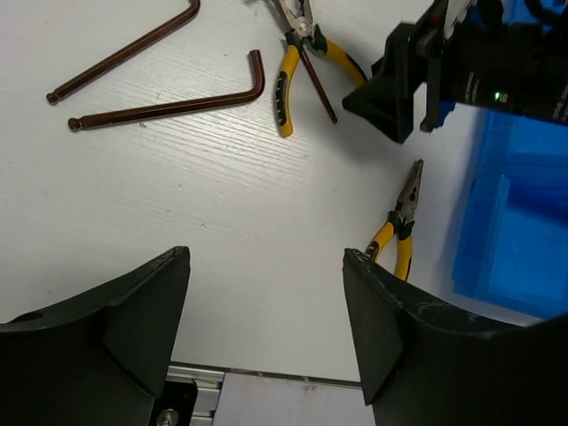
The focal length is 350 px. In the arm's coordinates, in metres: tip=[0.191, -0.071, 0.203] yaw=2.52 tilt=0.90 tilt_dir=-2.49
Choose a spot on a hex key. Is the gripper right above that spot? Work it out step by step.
Hex key: at (178, 21)
Where the gripper would land: (200, 226)
Gap right in the image ≈ -0.021 m
Gap up in the image ≈ 0.183 m
Image right, in the arm's axes = (cos(yaw), sin(yaw)) = (cos(2.52), sin(2.52)) = (-0.813, 0.582)
Image up, in the arm's axes = (-sin(yaw), cos(yaw)) = (-0.582, -0.813)
Move = gap right · image right + gap up · image up = -0.021 · (-0.813, 0.582) + 0.183 · (-0.582, -0.813) = (-0.089, -0.161) m
New position = tip + move = (0.191, -0.071) + (-0.089, -0.161) = (0.102, -0.232) m
Length of the move = √((-0.089)² + (-0.161)²) = 0.184 m
Lined up (within 0.02 m)? 0.184 ≥ 0.02, so no
